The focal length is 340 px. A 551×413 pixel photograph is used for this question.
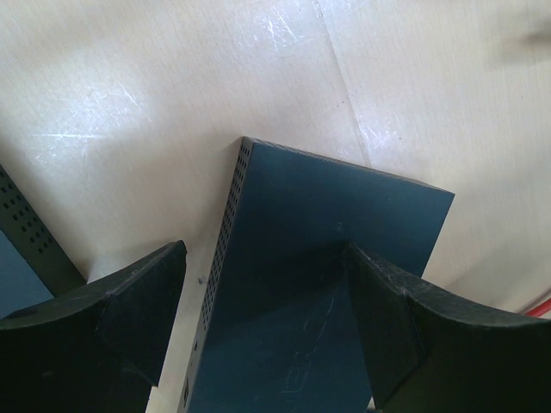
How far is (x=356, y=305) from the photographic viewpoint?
0.132 meters

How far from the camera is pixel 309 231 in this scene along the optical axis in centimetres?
14.0

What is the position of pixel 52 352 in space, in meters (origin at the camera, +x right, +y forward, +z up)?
(-0.042, 0.062, -0.026)

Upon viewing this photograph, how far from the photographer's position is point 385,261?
0.115m

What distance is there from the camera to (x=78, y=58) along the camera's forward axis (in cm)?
12.2

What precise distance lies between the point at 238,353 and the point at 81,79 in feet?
0.419

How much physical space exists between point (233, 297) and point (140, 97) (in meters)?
0.088

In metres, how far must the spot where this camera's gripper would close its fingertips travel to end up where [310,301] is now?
0.031

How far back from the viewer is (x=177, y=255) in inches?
5.45

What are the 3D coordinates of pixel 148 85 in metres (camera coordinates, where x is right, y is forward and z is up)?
(-0.051, 0.131, 0.049)

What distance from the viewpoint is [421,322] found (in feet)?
0.241

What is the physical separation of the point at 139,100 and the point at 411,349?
0.415ft

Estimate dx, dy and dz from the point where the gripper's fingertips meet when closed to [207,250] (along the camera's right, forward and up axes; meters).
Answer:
(-0.027, 0.010, -0.002)

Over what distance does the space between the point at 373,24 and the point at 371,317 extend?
4.79 inches

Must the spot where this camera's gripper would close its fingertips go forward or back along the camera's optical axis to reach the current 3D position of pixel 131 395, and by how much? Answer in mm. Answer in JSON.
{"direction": "back", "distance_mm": 54}

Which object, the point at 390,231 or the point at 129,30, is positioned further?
the point at 390,231

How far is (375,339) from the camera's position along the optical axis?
0.107 metres

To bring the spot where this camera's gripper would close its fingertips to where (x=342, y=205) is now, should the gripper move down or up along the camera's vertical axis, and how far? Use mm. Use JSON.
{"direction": "up", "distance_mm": 19}

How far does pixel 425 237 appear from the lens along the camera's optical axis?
0.154 m

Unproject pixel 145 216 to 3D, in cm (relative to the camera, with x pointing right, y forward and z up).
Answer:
(-5.8, 14.6, -0.2)

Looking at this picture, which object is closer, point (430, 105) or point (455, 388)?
point (455, 388)

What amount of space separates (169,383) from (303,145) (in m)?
0.141

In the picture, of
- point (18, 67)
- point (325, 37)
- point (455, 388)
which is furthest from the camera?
point (325, 37)

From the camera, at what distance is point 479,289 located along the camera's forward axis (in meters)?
0.216

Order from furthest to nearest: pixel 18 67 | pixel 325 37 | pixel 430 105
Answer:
pixel 430 105 > pixel 325 37 > pixel 18 67

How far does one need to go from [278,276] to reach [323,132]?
68 mm
